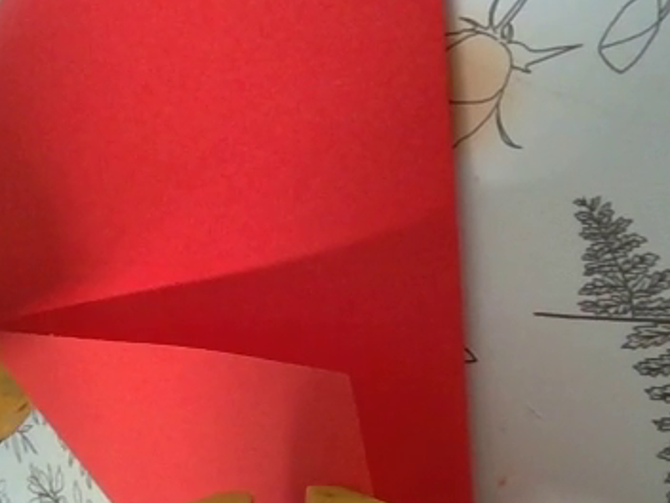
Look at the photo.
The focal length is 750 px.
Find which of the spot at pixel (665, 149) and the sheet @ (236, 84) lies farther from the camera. sheet @ (236, 84)
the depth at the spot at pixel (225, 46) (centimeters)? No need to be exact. 13
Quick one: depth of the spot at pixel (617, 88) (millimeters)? 96
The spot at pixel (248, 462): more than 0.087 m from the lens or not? Yes.
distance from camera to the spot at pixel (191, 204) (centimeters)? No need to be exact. 13
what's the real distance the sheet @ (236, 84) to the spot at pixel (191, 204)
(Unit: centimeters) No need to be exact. 2
